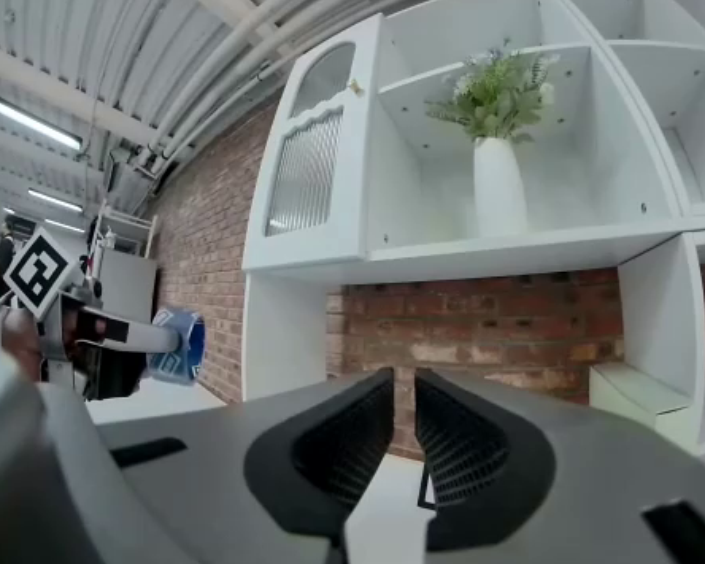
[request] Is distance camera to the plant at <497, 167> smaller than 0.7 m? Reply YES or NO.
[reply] YES
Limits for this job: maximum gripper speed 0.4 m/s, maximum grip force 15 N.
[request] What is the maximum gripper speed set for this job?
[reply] The maximum gripper speed is 0.4 m/s.
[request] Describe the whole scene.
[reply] A gripper with two black, textured fingers points toward a white shelving unit that has a small door with ribbed glass. Behind the unit is a red brick wall, and on the left there is other equipment, including a black and white square marker. Pipes and strip lights run along the white corrugated ceiling.
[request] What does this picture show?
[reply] It shows a black gripper in front of a white cabinet against a brick wall, with greenery in a white vase on one of the shelves.
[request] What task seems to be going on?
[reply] Unclear; the gripper is empty near a cabinet.
